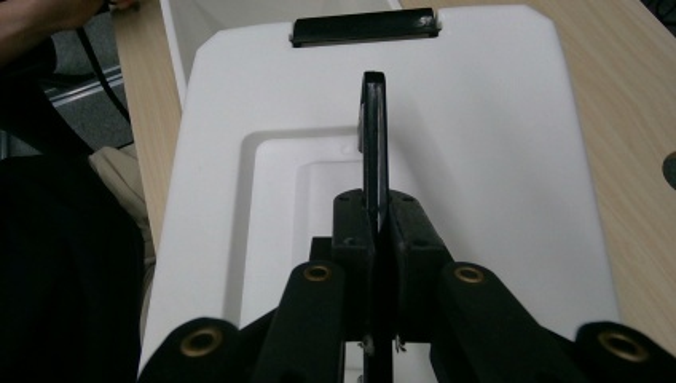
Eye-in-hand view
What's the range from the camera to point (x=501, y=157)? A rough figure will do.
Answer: Its depth is about 12 cm.
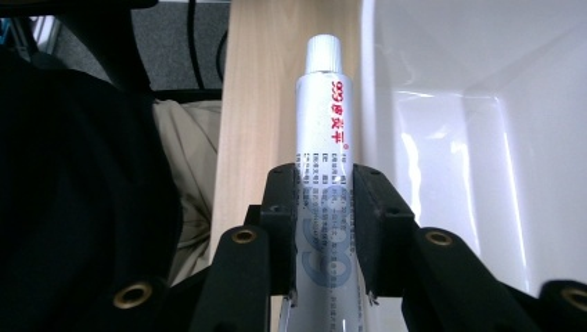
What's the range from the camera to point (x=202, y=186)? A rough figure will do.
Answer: Its depth is about 38 cm.
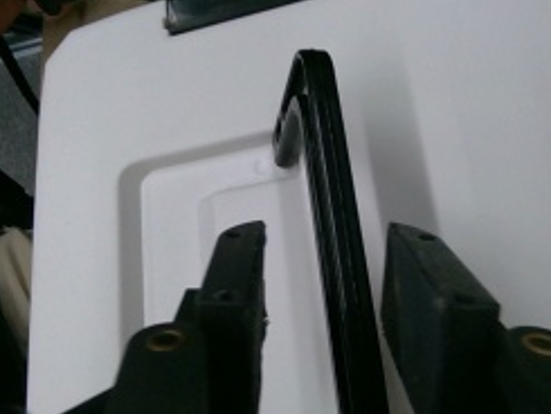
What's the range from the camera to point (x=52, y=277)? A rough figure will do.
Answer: Its depth is about 16 cm.
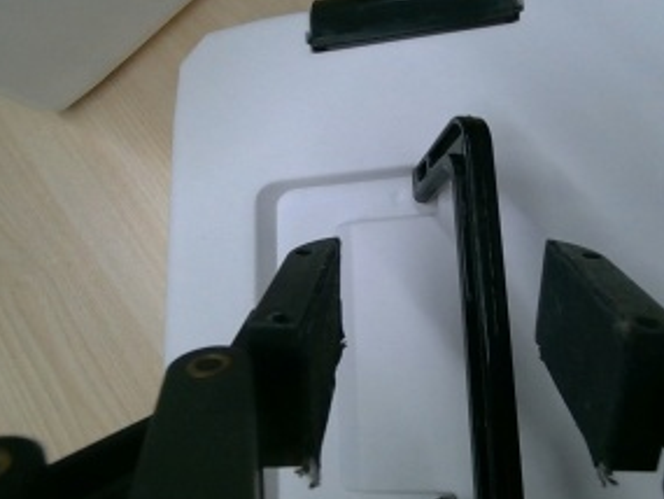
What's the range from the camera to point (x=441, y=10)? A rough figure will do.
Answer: Its depth is about 16 cm.
